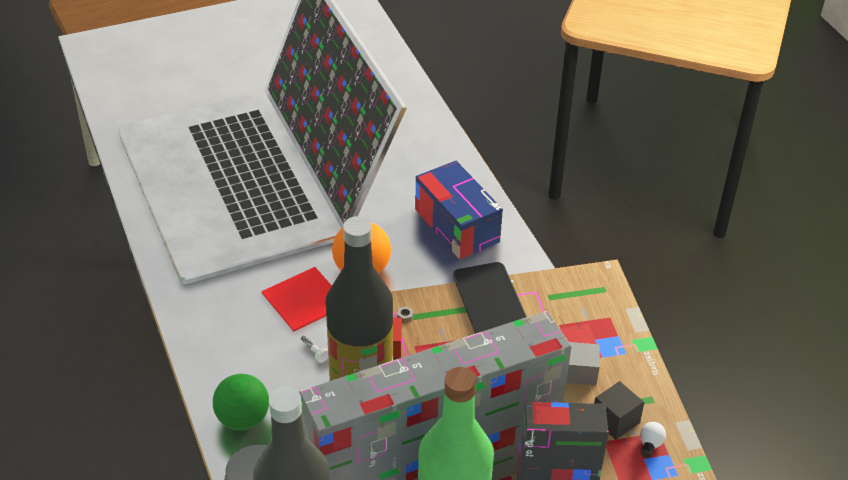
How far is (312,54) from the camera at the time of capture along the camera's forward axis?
6.212ft

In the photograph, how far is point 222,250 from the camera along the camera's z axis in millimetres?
1767

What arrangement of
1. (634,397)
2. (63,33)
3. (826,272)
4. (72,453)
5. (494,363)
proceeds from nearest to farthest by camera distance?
(494,363)
(634,397)
(72,453)
(63,33)
(826,272)

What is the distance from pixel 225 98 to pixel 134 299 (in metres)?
0.84

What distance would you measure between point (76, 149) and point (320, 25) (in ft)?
4.52

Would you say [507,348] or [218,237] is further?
[218,237]

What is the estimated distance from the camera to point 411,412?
135.5 centimetres

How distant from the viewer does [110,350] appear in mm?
2625

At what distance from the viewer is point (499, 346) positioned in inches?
54.92

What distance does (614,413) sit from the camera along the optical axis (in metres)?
1.54

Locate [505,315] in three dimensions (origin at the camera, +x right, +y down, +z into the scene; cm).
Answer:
(10.6, 9.8, 169.3)

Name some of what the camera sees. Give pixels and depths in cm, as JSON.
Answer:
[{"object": "tile", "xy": [300, 298], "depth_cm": 171.6}, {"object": "ball", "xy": [240, 401], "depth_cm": 151.8}]

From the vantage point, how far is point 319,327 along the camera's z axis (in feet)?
5.53

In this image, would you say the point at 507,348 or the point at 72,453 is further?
the point at 72,453

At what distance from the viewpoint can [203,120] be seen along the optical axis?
196.8 centimetres

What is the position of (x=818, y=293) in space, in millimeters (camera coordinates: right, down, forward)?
(843, 114, 2776)

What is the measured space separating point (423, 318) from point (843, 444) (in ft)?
3.82

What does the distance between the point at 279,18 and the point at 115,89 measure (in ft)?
1.03
